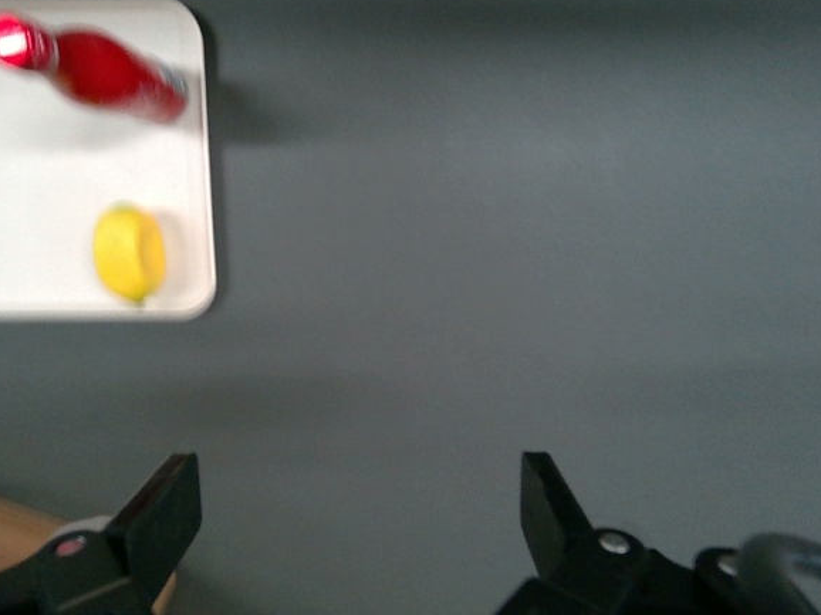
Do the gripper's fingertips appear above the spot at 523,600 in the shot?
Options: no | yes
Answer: yes
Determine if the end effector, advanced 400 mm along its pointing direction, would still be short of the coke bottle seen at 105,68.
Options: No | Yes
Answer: No
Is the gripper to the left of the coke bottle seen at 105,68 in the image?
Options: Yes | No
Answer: No
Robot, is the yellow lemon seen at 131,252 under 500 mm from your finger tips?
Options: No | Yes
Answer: Yes
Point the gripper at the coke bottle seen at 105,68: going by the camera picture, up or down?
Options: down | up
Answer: up
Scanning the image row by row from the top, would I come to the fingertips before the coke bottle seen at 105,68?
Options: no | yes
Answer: no
